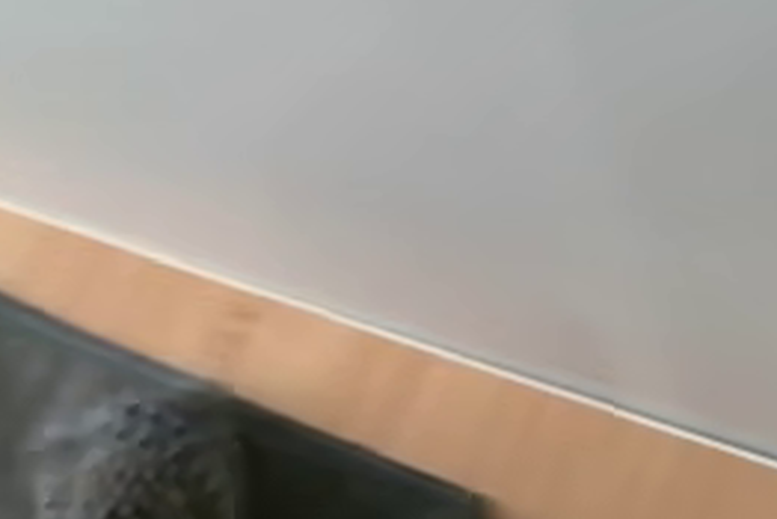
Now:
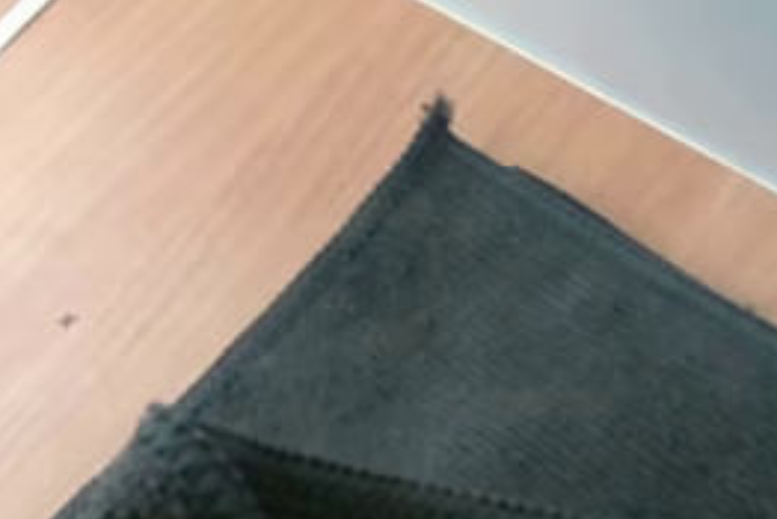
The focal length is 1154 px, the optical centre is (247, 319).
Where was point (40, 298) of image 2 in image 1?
out of view
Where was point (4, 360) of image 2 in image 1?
out of view
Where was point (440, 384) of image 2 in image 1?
out of view
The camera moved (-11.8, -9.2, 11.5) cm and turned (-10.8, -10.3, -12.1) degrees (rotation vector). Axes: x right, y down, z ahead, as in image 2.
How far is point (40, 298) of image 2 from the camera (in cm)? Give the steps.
Match in image 1: out of view, so can't triangulate
Estimated depth: about 30.0 cm
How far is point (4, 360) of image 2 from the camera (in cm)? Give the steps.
Match in image 1: out of view, so can't triangulate
Estimated depth: about 29.5 cm
